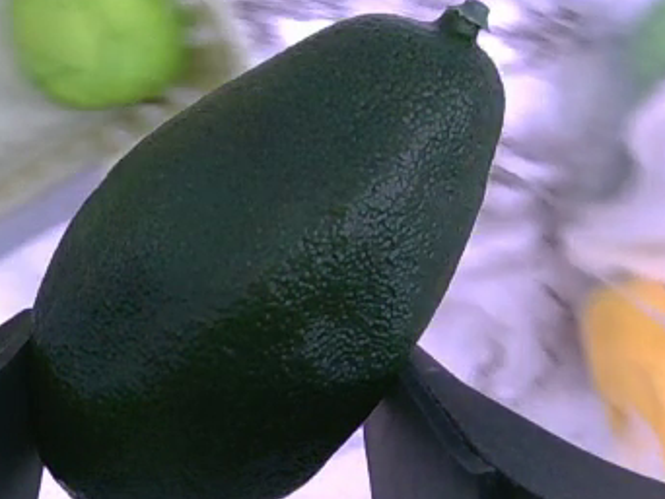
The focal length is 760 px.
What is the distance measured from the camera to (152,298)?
3.96 inches

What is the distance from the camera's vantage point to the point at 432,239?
0.361 feet

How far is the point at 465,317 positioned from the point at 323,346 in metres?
0.316

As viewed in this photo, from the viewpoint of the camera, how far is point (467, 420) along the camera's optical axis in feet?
0.311

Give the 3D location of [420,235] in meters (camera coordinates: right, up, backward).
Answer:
(0.012, 0.002, -0.108)

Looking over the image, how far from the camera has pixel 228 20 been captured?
253 mm

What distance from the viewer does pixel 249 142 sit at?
105 millimetres

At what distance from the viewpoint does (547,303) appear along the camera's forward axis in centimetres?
42.6

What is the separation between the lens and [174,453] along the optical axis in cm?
10.4

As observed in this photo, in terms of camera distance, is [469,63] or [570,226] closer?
[469,63]

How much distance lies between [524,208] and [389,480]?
30.9cm

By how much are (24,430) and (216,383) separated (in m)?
0.039

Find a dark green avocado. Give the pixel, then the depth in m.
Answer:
[271, 265], 0.100 m

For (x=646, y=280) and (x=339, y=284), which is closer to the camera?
(x=339, y=284)

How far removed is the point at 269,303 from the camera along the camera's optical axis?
0.329 ft

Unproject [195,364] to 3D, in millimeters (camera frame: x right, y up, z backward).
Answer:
(-18, -15, -100)

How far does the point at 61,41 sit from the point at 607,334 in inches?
10.75

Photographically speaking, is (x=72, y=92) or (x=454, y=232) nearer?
(x=454, y=232)
